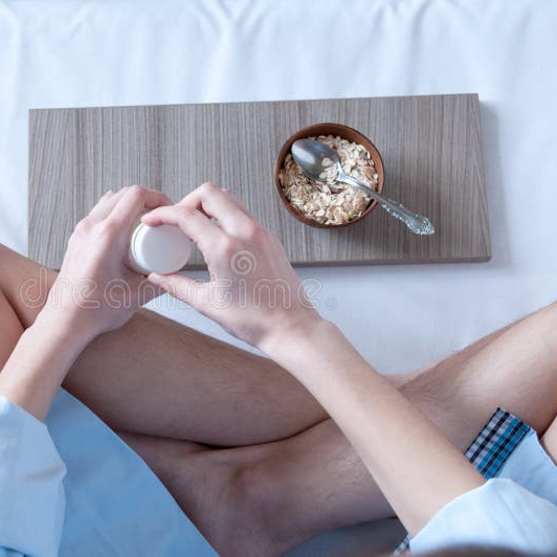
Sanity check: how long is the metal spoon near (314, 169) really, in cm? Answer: 16.7 cm
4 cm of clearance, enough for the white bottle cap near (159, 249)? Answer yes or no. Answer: no
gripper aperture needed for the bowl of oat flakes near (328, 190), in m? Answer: 0.112 m
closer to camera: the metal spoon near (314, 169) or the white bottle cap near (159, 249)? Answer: the white bottle cap
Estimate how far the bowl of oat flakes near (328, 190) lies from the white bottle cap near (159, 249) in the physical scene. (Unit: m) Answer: 0.293 m
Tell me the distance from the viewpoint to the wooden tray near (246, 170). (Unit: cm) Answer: 121.7 cm
